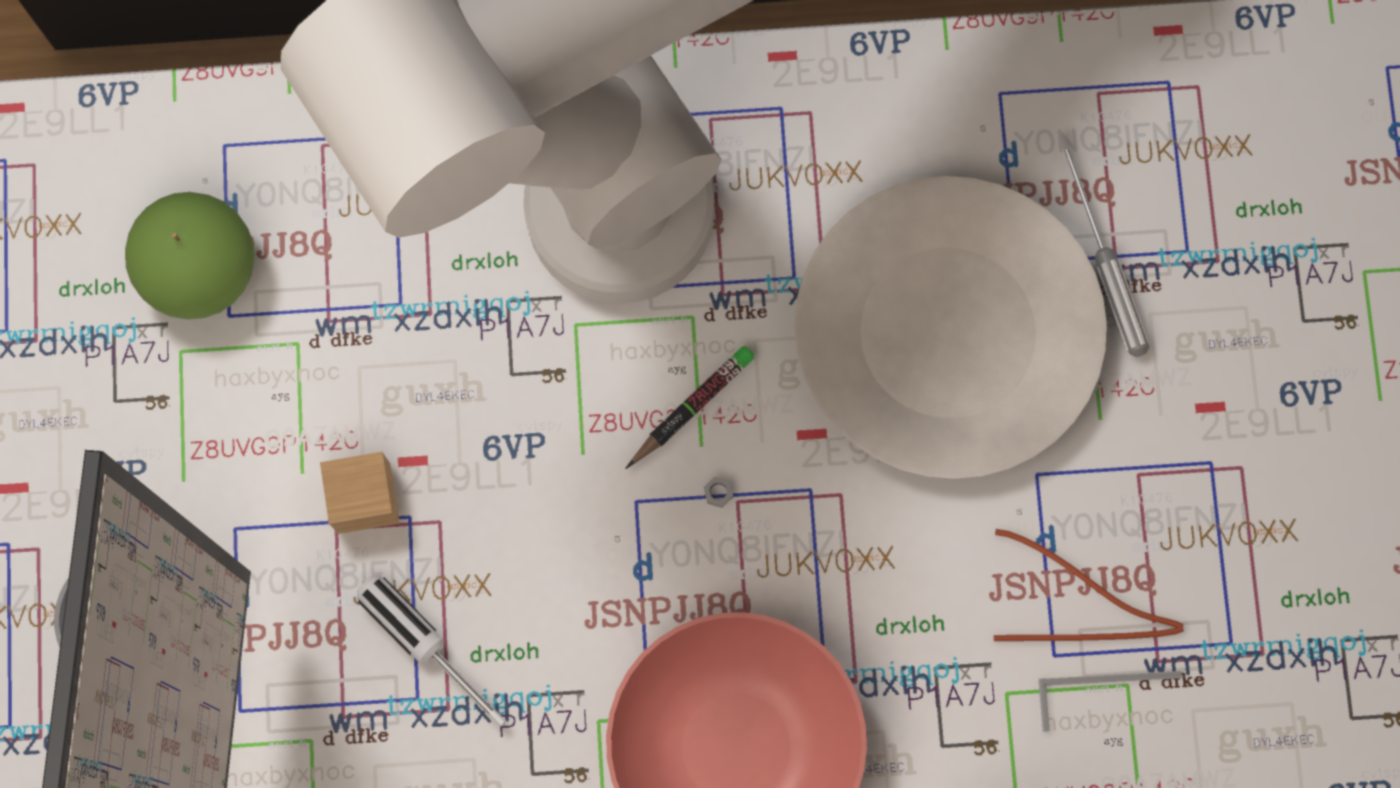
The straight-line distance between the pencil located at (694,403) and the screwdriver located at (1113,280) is 1 ft.
